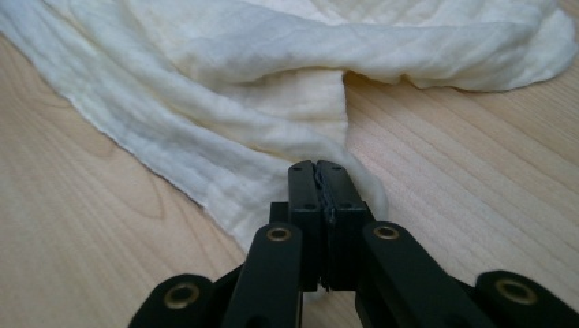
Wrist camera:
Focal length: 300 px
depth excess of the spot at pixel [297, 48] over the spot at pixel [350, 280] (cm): 6
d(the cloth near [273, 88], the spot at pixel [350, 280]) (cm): 9
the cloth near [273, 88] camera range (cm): 13
